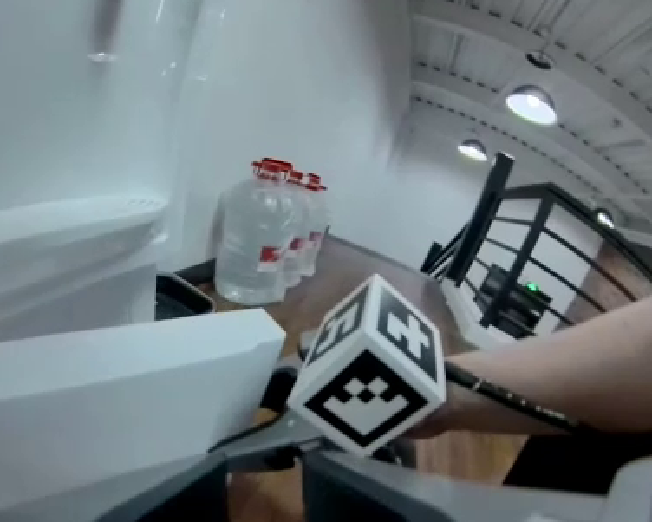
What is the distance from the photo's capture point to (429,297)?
192.7 centimetres

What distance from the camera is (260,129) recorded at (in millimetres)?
1020

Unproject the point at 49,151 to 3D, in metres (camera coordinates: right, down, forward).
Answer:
(-0.163, -0.084, 0.107)

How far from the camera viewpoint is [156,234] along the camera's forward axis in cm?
20.0

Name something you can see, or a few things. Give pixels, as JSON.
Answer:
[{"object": "door", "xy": [66, 398]}]

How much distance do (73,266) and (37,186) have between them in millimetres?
63

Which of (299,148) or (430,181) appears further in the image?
(430,181)

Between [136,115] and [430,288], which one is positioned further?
[430,288]

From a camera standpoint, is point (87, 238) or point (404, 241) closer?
point (87, 238)

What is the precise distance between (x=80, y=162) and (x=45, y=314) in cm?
11.4

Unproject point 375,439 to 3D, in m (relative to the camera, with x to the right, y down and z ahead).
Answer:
(0.034, 0.100, 0.132)

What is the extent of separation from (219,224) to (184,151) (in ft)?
2.655

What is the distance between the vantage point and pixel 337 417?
0.131 m

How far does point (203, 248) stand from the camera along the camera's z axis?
0.912 metres

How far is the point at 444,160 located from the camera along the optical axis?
4.804 m

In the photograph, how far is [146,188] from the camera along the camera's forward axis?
0.615 ft

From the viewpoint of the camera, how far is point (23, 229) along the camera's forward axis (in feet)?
0.248
